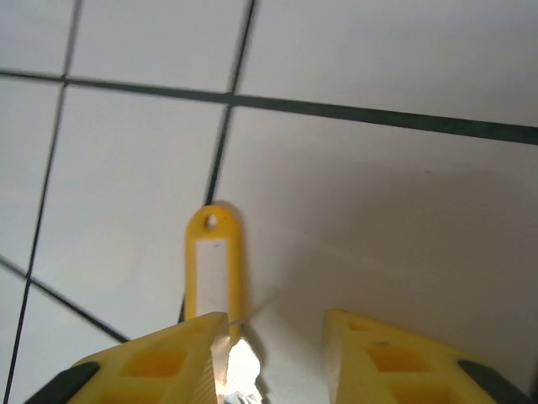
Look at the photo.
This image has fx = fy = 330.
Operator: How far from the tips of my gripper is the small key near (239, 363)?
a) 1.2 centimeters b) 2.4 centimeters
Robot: b
